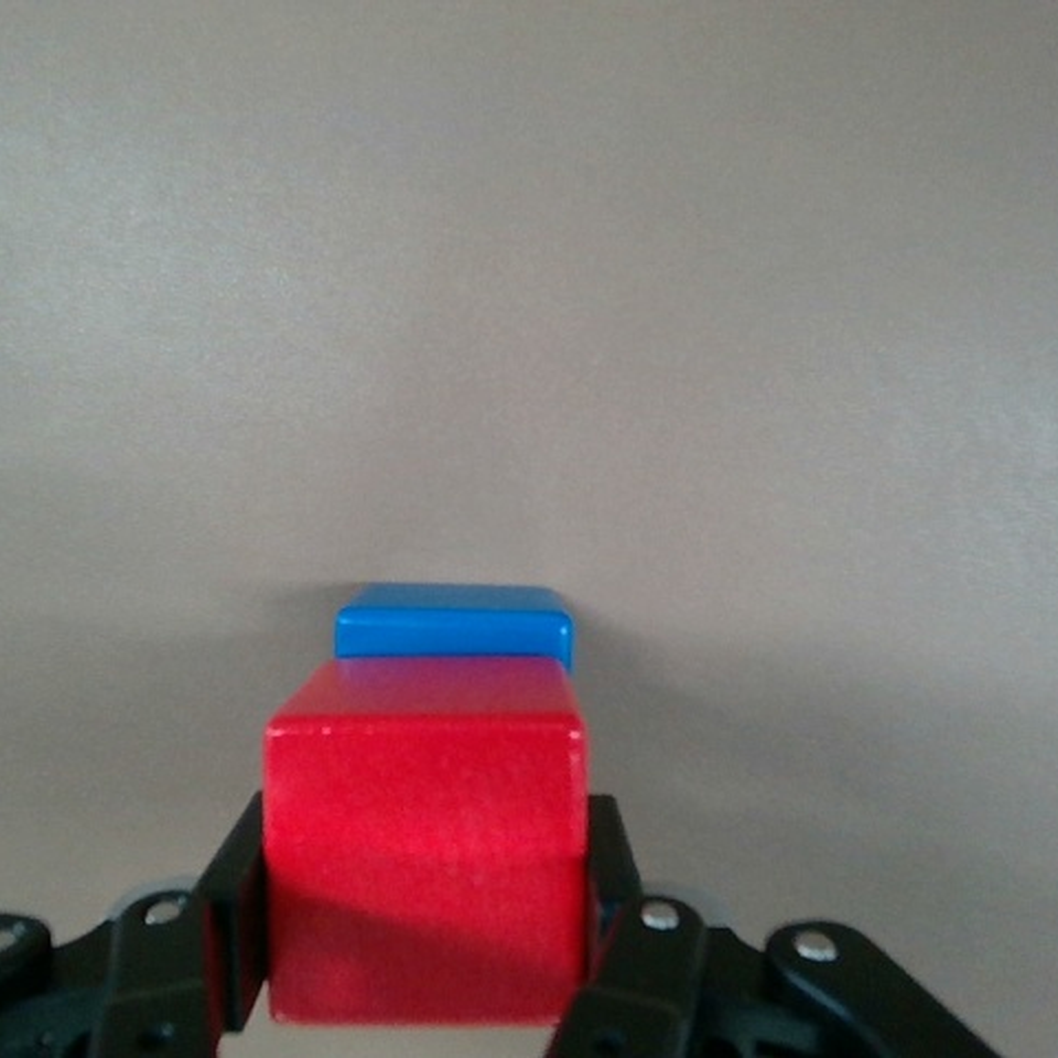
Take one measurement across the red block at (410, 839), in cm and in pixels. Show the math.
Actual size ≈ 5.0 cm
Edges: (265, 839), (585, 839)
Apparent size = 585 - 265 = 320 px
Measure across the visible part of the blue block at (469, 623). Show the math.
Actual size ≈ 4.9 cm
Edges: (338, 617), (571, 629)
Apparent size = √((571 - 338)² + (629 - 617)²) = 233 px
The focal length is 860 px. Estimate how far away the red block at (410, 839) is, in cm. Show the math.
Distance from the camera = focal length × actual size / apparent size = 860 × 5.0 / 320 = 13.4 cm
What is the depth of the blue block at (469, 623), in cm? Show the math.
Distance from the camera = focal length × actual size / apparent size = 860 × 4.9 / 233 = 18.1 cm
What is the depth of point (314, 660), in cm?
22.2
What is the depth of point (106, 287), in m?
0.21
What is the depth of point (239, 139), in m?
0.21
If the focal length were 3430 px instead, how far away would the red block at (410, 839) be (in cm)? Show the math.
Distance from the camera = focal length × actual size / apparent size = 3430 × 5.0 / 320 = 53.6 cm
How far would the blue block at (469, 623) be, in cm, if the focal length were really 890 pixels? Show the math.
Distance from the camera = focal length × actual size / apparent size = 890 × 4.9 / 233 = 18.7 cm
